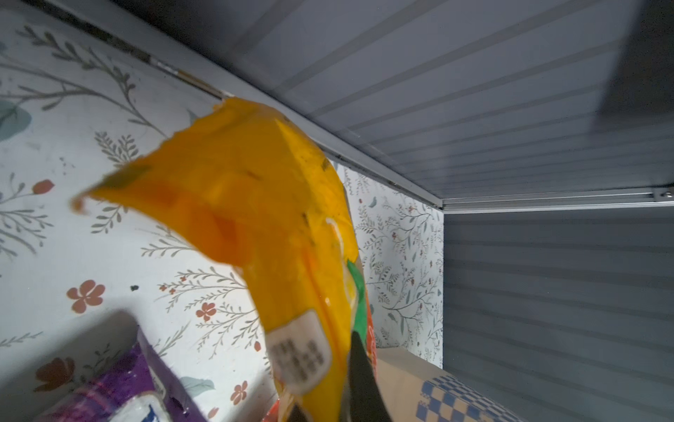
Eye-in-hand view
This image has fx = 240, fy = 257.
Between the spot at (179, 320) and the spot at (96, 372), which is nearer the lens? The spot at (96, 372).
Distance of the spot at (340, 165) from the lens? (in cm) 33.4 cm.
distance camera the spot at (566, 166)
(in cm) 41.3 cm.
How much is the distance from the spot at (566, 166) to the spot at (340, 165)? (in cm) 40.4 cm.
Please verify whether the lens is less than 40 cm from the spot at (218, 311). Yes or no? Yes.
How far is the spot at (156, 329) from me, looking through this camera? (in cm) 16.9 cm.
